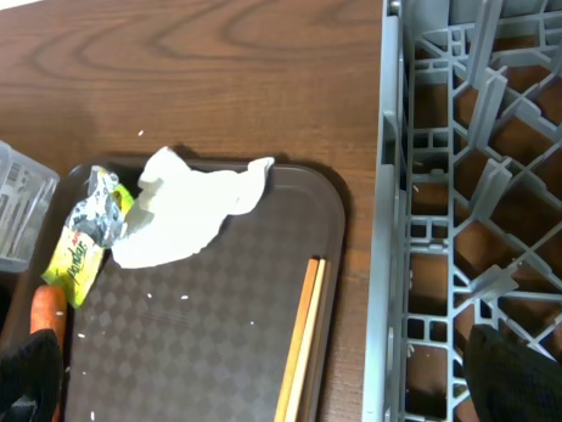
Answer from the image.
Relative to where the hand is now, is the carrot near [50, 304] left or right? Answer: left
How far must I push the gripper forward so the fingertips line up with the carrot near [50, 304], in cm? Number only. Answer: 21.4
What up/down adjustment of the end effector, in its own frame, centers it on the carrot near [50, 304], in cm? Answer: 14.7 down
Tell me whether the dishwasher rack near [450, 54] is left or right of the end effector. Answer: right
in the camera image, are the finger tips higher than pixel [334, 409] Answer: yes
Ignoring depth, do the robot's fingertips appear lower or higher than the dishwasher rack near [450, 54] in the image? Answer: lower
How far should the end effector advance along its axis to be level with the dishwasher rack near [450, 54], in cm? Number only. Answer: 24.9
